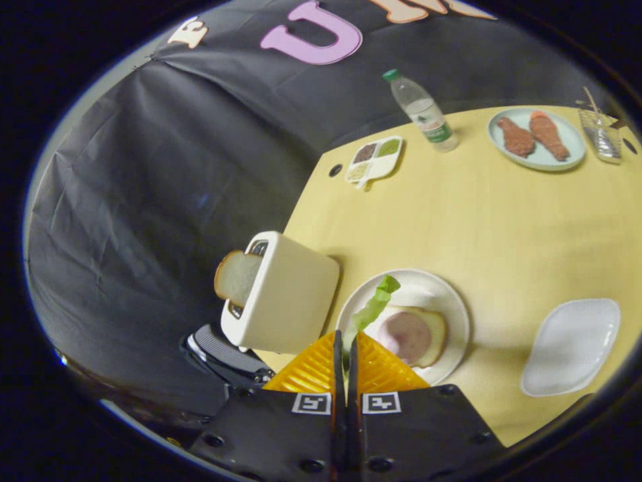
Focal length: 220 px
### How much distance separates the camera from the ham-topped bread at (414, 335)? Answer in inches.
It's about 9.5 inches away.

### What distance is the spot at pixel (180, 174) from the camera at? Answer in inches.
26.8 inches.

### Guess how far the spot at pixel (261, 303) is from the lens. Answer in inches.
12.1 inches or so.

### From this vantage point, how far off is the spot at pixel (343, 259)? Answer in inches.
Close to 17.4 inches.

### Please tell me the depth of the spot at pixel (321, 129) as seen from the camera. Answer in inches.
Close to 30.6 inches.

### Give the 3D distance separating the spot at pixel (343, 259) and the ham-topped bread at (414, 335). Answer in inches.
Close to 9.3 inches.

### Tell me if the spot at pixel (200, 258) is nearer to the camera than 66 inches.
Yep

